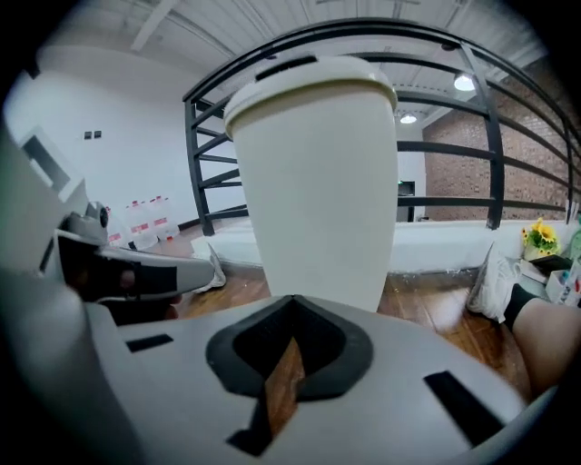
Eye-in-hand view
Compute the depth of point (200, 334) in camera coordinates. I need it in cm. 4.9cm
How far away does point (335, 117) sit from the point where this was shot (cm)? 10.7cm
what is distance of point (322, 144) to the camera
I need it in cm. 11.4cm
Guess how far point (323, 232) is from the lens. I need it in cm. 13.4cm
